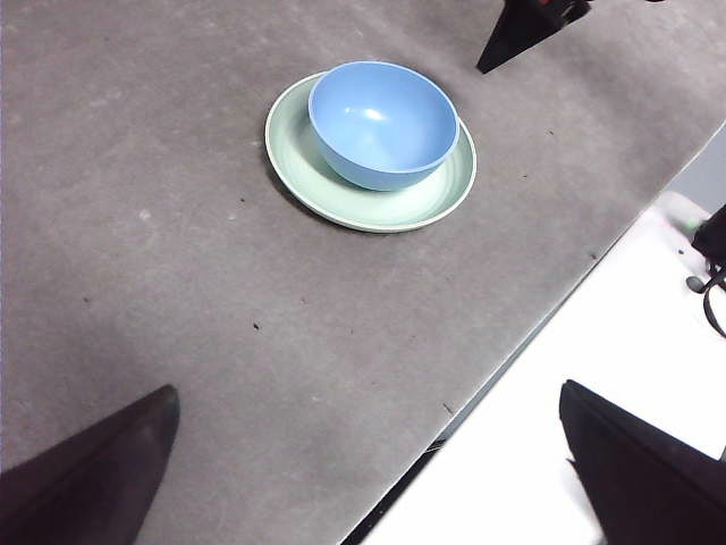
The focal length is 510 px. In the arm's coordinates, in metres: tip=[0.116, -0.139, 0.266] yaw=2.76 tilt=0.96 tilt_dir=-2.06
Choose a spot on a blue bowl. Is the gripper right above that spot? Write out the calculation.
Blue bowl: at (383, 122)
Going straight down, the gripper lands at: (316, 538)
Error right in the image ≈ 0.044 m
Error up in the image ≈ 0.370 m
Image right, in the arm's axes = (cos(yaw), sin(yaw)) = (cos(2.76), sin(2.76)) = (-0.928, 0.372)
Image up, in the arm's axes = (-sin(yaw), cos(yaw)) = (-0.372, -0.928)
Move = error right × image right + error up × image up = 0.044 × (-0.928, 0.372) + 0.370 × (-0.372, -0.928) = (-0.178, -0.327) m
New position = tip + move = (0.116, -0.139) + (-0.178, -0.327) = (-0.062, -0.466) m
Length of the move = √((-0.178)² + (-0.327)²) = 0.372 m
Lined up (within 0.02 m)? 0.372 ≥ 0.02, so no
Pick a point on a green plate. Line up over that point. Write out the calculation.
Green plate: at (348, 204)
Going straight down, the gripper lands at: (316, 538)
Error right in the image ≈ 0.012 m
Error up in the image ≈ 0.265 m
Image right, in the arm's axes = (cos(yaw), sin(yaw)) = (cos(2.76), sin(2.76)) = (-0.928, 0.372)
Image up, in the arm's axes = (-sin(yaw), cos(yaw)) = (-0.372, -0.928)
Move = error right × image right + error up × image up = 0.012 × (-0.928, 0.372) + 0.265 × (-0.372, -0.928) = (-0.110, -0.241) m
New position = tip + move = (0.116, -0.139) + (-0.110, -0.241) = (0.006, -0.380) m
Length of the move = √((-0.110)² + (-0.241)²) = 0.265 m
Lined up already (within 0.02 m)? 0.265 ≥ 0.02, so no
